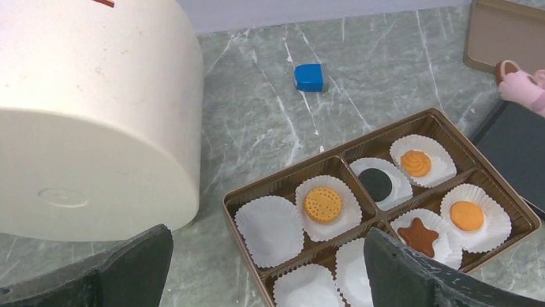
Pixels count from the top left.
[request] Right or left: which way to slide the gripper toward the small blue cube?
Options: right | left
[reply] right
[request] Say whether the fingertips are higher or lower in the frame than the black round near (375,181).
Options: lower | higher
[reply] lower
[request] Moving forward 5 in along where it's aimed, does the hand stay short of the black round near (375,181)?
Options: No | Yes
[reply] Yes
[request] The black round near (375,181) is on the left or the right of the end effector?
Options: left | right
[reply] right
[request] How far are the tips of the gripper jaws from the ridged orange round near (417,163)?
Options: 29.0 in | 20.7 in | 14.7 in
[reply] 14.7 in
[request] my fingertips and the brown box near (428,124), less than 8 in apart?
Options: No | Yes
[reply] No
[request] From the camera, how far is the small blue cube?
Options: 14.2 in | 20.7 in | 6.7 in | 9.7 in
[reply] 20.7 in
